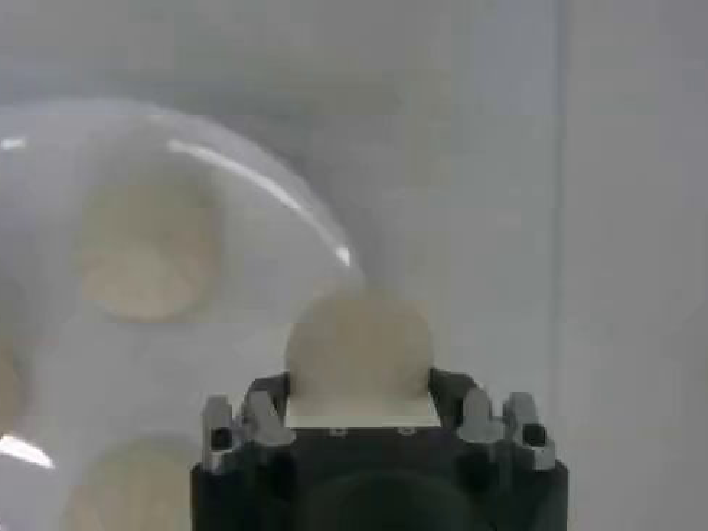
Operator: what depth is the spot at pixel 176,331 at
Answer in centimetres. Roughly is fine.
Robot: Looks like 28 cm.
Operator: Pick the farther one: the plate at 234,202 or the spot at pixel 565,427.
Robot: The spot at pixel 565,427 sits farther back.
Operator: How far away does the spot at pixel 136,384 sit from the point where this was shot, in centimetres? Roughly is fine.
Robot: The spot at pixel 136,384 sits about 28 cm away.
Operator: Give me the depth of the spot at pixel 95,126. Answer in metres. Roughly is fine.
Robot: I'd estimate 0.25 m.
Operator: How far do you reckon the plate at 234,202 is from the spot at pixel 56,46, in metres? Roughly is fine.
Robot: My estimate is 0.13 m.
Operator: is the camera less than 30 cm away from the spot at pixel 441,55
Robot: No
